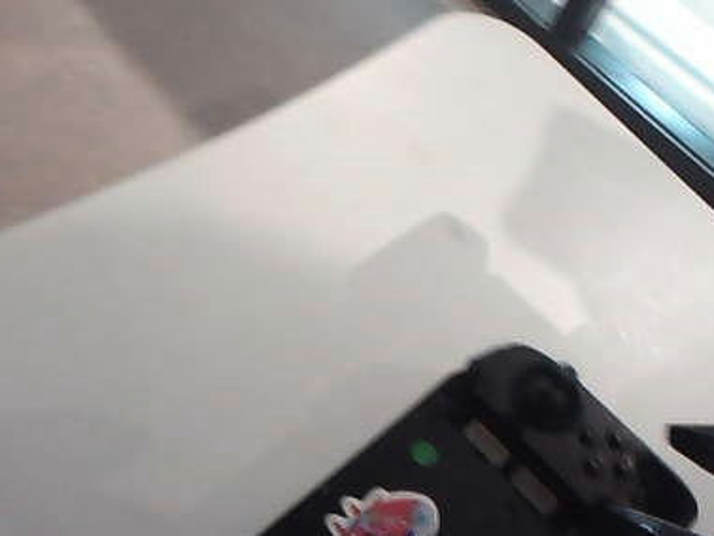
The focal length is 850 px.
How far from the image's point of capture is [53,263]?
1.226 feet

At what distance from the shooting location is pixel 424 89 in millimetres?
500

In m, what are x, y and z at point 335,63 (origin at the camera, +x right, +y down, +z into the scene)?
(-0.039, -0.367, 1.527)

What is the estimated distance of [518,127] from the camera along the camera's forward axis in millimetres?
505

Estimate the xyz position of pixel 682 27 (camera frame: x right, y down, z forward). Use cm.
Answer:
(56.3, -41.6, 146.9)

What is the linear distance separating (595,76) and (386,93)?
1157mm

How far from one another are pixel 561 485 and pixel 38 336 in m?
0.220

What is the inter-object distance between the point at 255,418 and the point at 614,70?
1.357m

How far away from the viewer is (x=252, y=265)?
40.2 cm

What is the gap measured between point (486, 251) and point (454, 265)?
2.2 cm

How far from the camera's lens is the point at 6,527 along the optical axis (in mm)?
312

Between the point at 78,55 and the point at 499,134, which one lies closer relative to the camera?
the point at 499,134

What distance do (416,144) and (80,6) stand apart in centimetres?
114.5

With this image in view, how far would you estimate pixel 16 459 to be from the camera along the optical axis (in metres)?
0.326

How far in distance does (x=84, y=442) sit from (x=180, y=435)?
0.036m

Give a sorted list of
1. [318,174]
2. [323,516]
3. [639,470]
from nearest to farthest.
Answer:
[323,516] < [639,470] < [318,174]

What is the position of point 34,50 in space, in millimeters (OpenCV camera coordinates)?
(-505, -343, 1360)

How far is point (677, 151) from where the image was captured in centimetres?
146.0

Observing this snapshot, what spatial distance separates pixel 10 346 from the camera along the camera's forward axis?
0.349 metres

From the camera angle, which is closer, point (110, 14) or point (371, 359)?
point (371, 359)

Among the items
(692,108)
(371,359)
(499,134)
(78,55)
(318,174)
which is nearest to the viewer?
(371,359)

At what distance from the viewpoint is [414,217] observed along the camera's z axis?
0.445m

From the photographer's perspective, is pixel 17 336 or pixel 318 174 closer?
pixel 17 336
